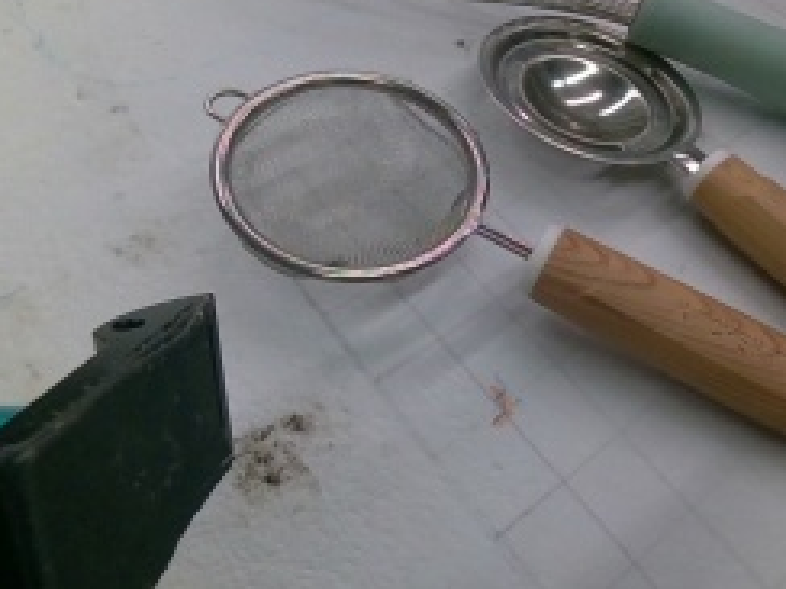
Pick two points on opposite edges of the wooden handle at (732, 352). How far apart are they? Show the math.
True size ≈ 2.0 cm
Endpoints: (711, 396), (749, 321)
Size in pixels = sqrt((749 - 711)^2 + (396 - 321)^2) = 84 px
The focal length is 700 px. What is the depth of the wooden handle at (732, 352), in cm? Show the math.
Depth = focal length * true size / size in pixels = 700 * 2.0 / 84 = 16.7 cm
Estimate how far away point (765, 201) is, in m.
0.191
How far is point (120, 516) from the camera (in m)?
0.068
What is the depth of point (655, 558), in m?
0.156
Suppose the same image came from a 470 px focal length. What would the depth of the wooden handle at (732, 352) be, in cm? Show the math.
Depth = focal length * true size / size in pixels = 470 * 2.0 / 84 = 11.2 cm
